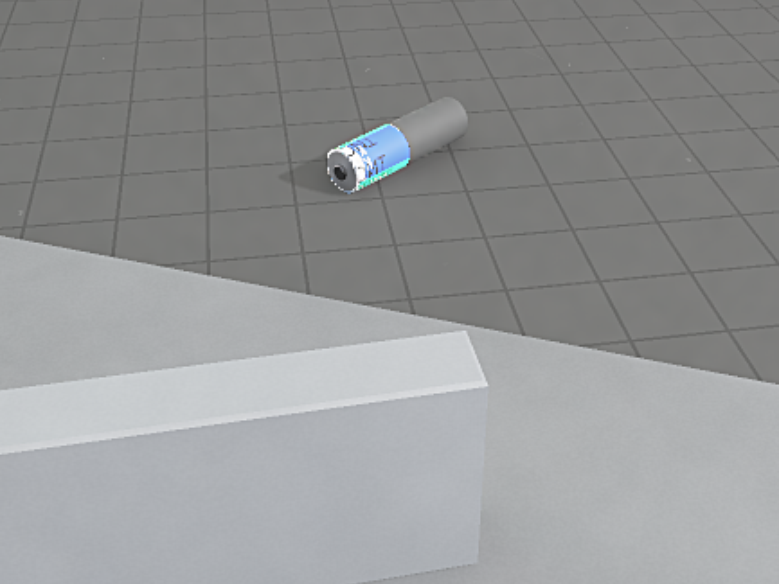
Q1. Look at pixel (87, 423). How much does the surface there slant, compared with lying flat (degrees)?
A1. 0

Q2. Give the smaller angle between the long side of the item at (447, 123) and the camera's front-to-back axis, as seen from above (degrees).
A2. 45

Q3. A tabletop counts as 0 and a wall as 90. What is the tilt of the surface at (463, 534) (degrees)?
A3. 90

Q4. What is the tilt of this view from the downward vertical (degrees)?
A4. 54

